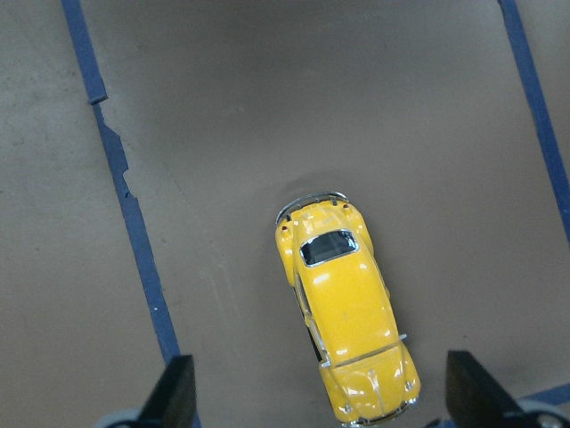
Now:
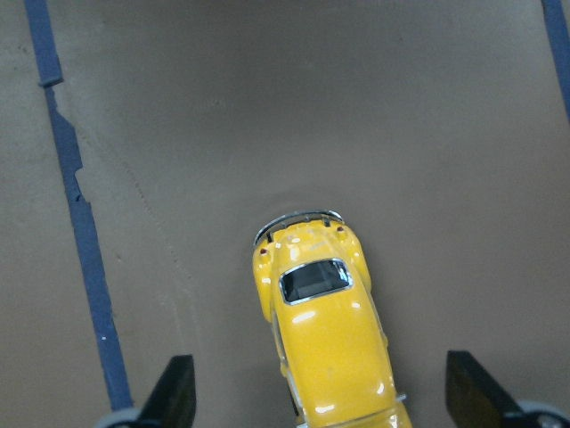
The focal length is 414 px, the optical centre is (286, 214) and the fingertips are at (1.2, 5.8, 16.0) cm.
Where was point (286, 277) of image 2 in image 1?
[304, 247]
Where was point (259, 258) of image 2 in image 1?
[281, 233]
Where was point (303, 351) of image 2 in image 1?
[322, 304]
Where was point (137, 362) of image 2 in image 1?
[184, 326]
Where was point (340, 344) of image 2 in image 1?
[352, 297]
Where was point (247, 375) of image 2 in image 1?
[276, 331]
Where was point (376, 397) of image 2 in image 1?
[383, 339]
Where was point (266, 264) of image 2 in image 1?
[288, 238]
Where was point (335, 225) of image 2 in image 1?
[341, 203]
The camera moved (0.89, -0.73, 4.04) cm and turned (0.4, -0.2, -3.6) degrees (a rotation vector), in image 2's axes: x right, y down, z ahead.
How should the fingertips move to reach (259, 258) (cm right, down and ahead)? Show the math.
Same point in image 1: (281, 233)
Lens distortion: small
Corrected for the turn = (281, 233) rotated by (-0.4, 0.2, 3.6) degrees = (281, 236)
Parallax in x = 281 - 259 = 22 px
Pixels from centre = 281 - 286 = -5 px
Depth = (focal length * move right - pixels from centre * move ahead) / parallax = (414 * 0.89 - (-5) * 4.04) / 22 = (368.46 - (-20.2)) / 22 = 388.66 / 22 = 17.7 cm
Right of the camera = (x - centre x) * depth / focal length = (259 - 286) * 17.7 / 414 = -1.2 cm
Down from the camera = (y - centre y) * depth / focal length = (258 - 214) * 17.7 / 414 = 1.9 cm
From the fingertips = (right, down, depth) - fingertips = (-1.2, 1.9, 17.7) - (1.2, 5.8, 16.0) = (-2.4, -3.9, 1.7) cm
Between the fingers? no
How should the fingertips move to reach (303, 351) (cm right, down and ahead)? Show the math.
Same point in image 1: (322, 304)
Lens distortion: small
Corrected for the turn = (322, 304) rotated by (-0.4, 0.2, 3.6) degrees = (318, 309)
Parallax in y = 309 - 351 = -42 px
Pixels from centre = 309 - 214 = 95 px
Depth = (focal length * move down - pixels from centre * move ahead) / parallax = (414 * (-0.73) - 95 * 4.04) / (-42) = (-302.22 - 383.8) / (-42) = -686.02 / (-42) = 16.3 cm
Right of the camera = (x - centre x) * depth / focal length = (303 - 286) * 16.3 / 414 = 0.7 cm
Down from the camera = (y - centre y) * depth / focal length = (351 - 214) * 16.3 / 414 = 5.4 cm
From the fingertips = (right, down, depth) - fingertips = (0.7, 5.4, 16.3) - (1.2, 5.8, 16.0) = (-0.5, -0.4, 0.3) cm
Between the fingers? yes
